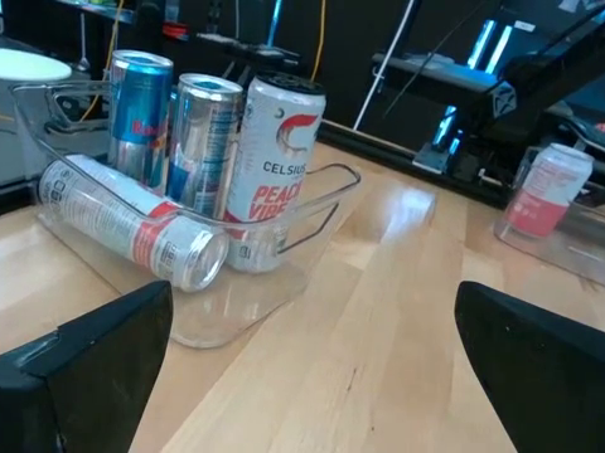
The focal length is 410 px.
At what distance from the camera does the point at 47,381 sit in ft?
0.18

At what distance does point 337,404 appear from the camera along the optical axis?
270 mm

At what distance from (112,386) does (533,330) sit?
81 mm

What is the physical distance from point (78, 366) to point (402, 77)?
109.6 cm

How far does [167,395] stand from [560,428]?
218mm

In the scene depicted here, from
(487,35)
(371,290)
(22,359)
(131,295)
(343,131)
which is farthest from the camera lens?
(487,35)

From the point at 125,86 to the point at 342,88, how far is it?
242.2cm

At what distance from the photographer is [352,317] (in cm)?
35.1

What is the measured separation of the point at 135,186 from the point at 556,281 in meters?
0.49

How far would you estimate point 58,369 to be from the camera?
58mm

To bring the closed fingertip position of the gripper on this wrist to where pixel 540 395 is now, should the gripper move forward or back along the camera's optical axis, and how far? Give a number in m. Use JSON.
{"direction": "back", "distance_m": 0.030}

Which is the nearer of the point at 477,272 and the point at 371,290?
the point at 371,290

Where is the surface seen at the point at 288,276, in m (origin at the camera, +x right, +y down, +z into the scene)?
(-0.014, 0.046, 0.375)

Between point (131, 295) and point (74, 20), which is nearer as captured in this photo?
point (131, 295)

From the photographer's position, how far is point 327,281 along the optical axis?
0.39 metres

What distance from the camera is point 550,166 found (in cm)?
55.3

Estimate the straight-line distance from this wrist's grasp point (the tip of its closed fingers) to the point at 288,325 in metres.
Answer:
0.22

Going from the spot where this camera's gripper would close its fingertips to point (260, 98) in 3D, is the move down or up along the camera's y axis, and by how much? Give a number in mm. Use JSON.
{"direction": "up", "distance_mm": 107}

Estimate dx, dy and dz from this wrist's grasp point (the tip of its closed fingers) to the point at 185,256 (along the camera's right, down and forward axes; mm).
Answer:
(-82, 1, 169)

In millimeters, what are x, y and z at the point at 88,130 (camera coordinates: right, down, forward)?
(-203, -92, 371)

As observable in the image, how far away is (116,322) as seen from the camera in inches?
2.96

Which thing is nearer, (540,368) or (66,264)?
(540,368)

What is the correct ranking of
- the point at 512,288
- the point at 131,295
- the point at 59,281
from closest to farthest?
1. the point at 131,295
2. the point at 59,281
3. the point at 512,288

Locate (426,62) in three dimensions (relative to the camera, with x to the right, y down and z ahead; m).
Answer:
(0.305, -0.408, 1.042)

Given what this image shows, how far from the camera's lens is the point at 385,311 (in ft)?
1.22

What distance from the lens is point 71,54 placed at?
3137 millimetres

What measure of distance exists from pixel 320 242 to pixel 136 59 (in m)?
0.25
